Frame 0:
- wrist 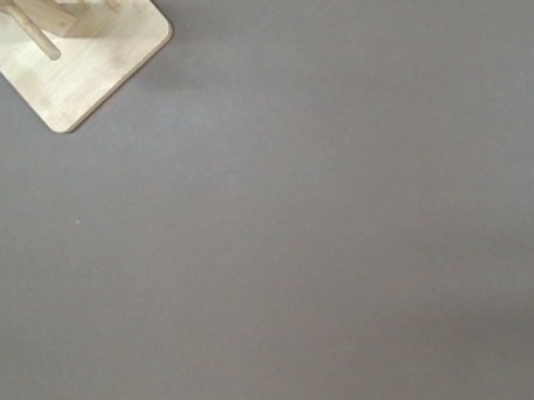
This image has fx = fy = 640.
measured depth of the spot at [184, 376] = 669 millimetres
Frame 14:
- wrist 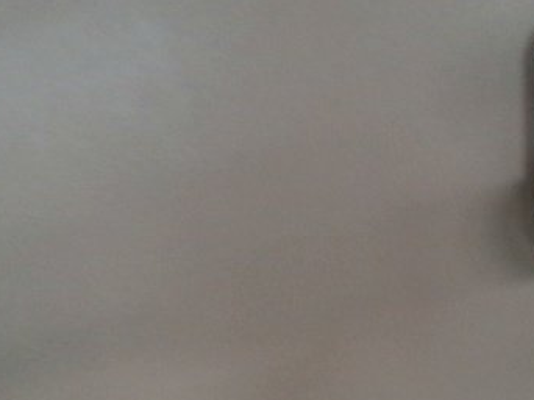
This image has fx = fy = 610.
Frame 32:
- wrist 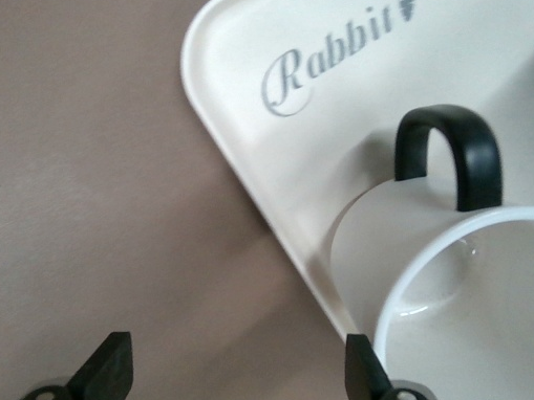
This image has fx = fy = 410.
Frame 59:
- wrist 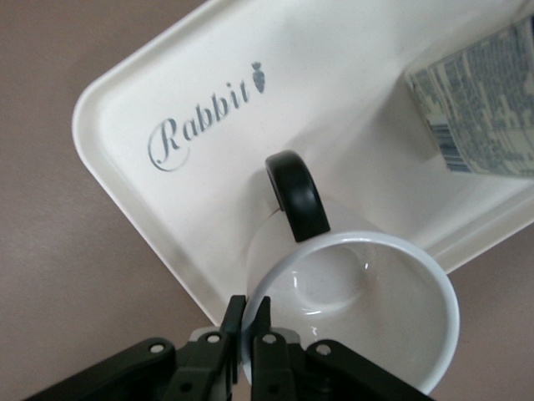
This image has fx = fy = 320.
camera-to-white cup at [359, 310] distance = 206 millimetres
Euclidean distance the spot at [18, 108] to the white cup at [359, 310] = 239 millimetres
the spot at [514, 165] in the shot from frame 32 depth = 220 millimetres
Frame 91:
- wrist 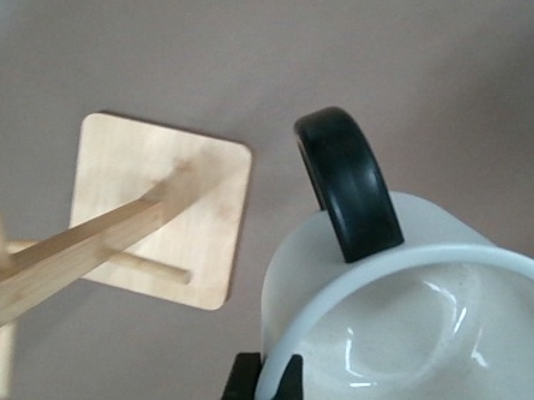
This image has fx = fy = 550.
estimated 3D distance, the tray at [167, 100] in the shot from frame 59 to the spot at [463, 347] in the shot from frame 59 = 282 millimetres
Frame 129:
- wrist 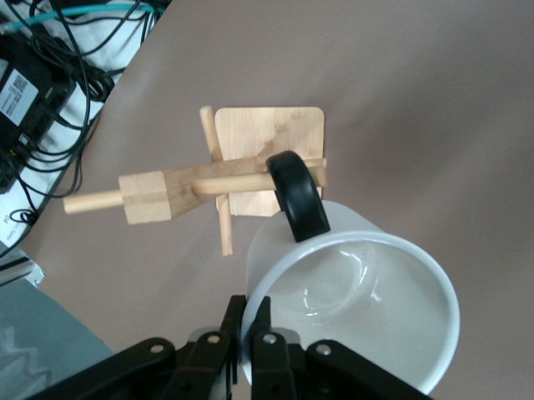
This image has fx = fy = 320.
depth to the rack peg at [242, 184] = 172 millimetres
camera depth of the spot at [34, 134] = 530 millimetres
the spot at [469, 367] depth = 491 millimetres
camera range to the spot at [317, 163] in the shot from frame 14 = 528 millimetres
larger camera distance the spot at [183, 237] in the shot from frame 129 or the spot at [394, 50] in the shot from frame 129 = The spot at [183, 237] in the shot from frame 129
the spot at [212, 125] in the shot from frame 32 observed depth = 195 millimetres
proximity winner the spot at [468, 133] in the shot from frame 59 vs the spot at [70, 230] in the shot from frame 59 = The spot at [468, 133] in the shot from frame 59
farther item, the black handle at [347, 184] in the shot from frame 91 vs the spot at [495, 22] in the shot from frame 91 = The spot at [495, 22] in the shot from frame 91
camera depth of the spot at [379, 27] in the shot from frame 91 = 457 millimetres
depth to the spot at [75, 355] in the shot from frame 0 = 683 millimetres
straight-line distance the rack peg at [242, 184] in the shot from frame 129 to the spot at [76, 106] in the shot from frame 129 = 497 millimetres
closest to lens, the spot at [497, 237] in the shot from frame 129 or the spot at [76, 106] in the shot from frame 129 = The spot at [497, 237] in the shot from frame 129
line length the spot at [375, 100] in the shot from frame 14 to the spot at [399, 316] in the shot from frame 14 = 198 millimetres
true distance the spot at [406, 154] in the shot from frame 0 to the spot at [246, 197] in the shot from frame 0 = 165 millimetres
